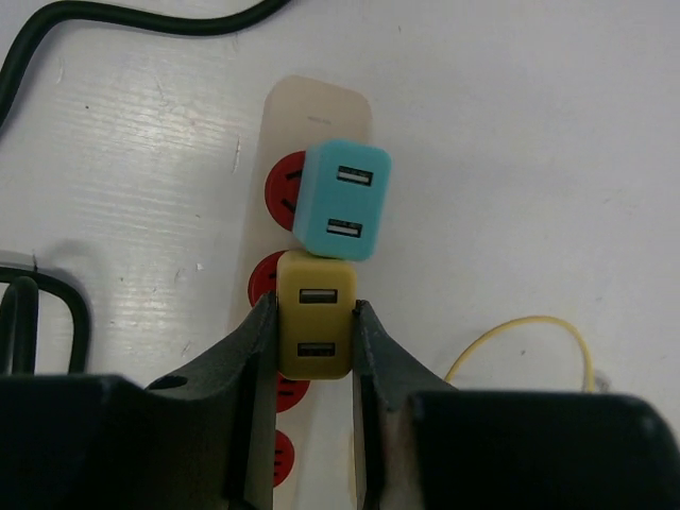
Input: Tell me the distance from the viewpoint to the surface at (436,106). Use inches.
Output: 8.2 inches
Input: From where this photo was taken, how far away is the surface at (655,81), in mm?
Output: 234 millimetres
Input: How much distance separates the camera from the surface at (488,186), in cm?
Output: 22.6 centimetres
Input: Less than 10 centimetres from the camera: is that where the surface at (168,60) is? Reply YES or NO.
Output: NO
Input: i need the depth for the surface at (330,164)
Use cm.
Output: 13.2 centimetres
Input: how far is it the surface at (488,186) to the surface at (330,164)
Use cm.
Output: 12.6 centimetres
